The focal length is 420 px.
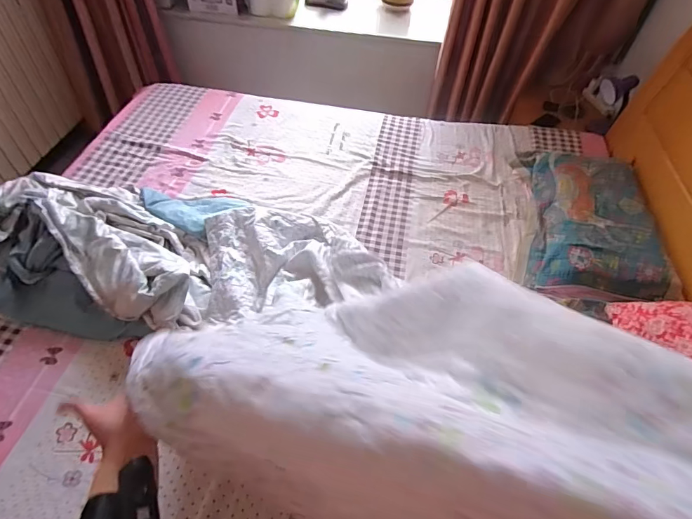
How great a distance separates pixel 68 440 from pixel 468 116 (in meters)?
2.29

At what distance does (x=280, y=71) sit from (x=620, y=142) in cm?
175.8

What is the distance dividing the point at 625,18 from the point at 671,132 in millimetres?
946

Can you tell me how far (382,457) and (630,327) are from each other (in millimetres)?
1048

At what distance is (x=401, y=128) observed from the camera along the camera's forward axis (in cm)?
182.5

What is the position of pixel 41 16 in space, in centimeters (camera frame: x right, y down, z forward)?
(-147.9, -117.9, 202.1)

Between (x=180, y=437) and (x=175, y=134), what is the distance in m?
1.55

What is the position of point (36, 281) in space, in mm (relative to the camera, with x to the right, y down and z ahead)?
(-829, 59, 1115)

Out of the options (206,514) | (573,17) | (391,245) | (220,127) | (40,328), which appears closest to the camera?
(206,514)

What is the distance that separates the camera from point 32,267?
1102 millimetres

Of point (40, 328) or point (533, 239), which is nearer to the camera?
point (40, 328)

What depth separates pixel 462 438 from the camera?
199 millimetres

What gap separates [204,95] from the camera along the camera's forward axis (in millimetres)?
1927

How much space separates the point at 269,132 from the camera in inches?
69.51

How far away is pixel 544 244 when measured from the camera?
4.512 feet

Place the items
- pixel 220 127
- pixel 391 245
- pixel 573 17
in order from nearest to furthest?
pixel 391 245
pixel 220 127
pixel 573 17

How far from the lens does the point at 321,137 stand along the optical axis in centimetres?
175.7

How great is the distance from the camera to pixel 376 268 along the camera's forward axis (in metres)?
0.97

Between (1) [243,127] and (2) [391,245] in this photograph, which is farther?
(1) [243,127]

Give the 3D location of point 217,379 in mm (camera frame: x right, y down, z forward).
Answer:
(-110, 103, 357)

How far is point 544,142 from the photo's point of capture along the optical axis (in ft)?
5.95

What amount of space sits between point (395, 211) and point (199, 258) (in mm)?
682

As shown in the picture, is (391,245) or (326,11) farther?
(326,11)
